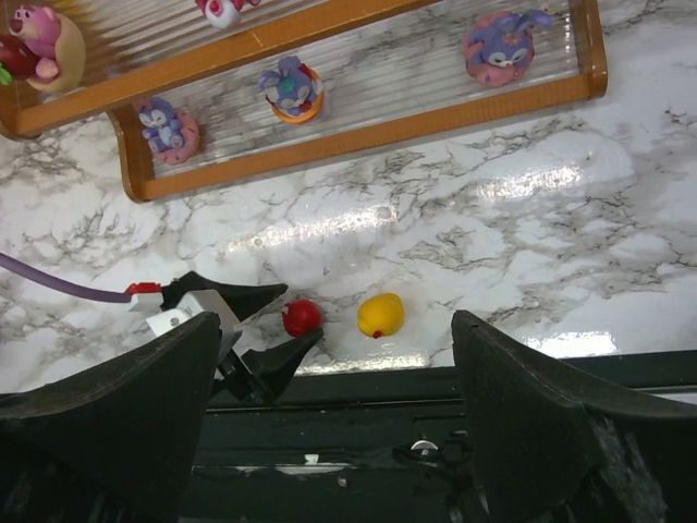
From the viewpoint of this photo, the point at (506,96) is 37.2 cm away.
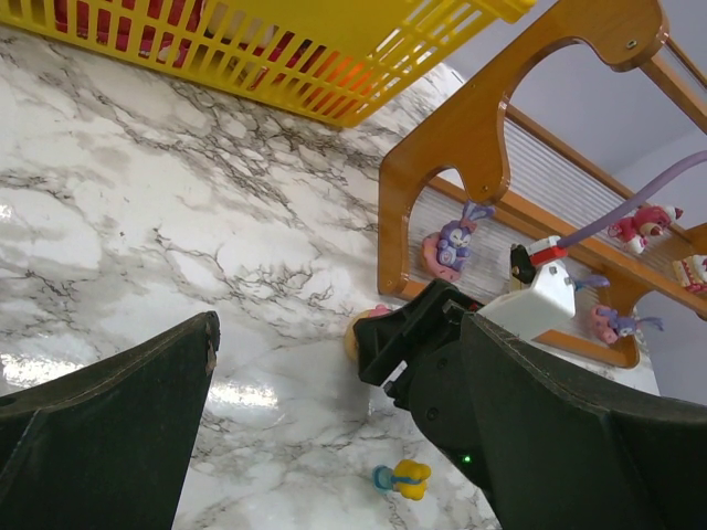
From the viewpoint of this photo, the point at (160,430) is 10.7 cm away.
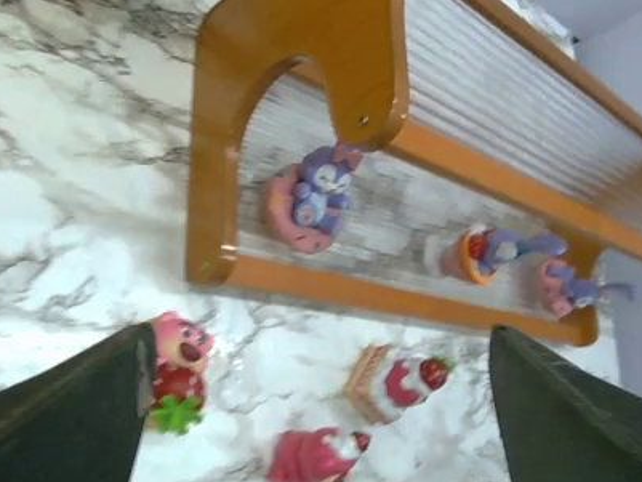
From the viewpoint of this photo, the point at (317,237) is 42.0 cm away.
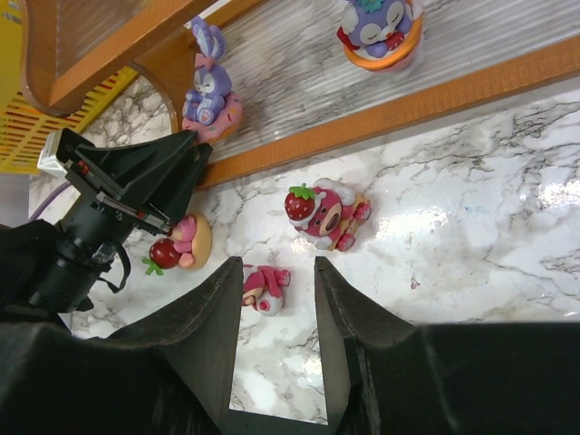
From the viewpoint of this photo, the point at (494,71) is 22.0 cm away.
